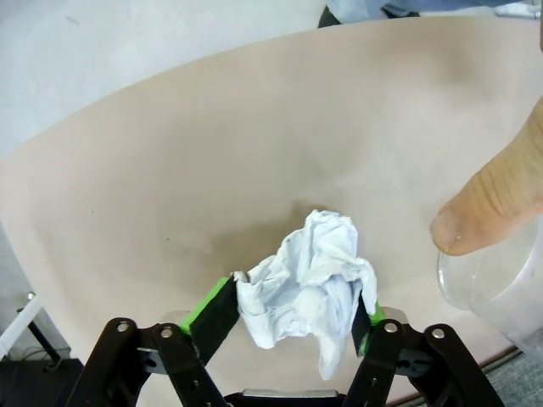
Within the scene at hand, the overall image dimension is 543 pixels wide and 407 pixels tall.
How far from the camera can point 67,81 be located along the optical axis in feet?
2.854

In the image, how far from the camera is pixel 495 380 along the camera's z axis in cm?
17.2

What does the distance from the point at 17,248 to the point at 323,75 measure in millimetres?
186

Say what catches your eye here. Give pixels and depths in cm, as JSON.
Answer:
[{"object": "crumpled white paper ball", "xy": [310, 284], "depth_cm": 11.8}]

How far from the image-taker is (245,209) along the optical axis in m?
0.133

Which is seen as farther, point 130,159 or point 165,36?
point 165,36

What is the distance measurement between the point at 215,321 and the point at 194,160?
67 mm

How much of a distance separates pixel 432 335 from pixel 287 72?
4.53 inches

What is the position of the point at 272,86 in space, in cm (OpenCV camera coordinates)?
(-0.1, -4.9, 11.8)

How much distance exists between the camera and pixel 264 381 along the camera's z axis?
169mm

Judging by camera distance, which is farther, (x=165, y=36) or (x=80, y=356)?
(x=165, y=36)

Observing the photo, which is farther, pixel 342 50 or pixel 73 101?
pixel 73 101

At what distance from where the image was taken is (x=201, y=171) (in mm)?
127

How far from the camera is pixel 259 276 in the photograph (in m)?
0.125

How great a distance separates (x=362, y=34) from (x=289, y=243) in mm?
95

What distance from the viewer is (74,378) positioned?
1.010 meters

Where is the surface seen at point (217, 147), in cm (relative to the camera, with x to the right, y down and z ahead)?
(-2.4, -2.5, 12.4)

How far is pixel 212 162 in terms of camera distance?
126 millimetres
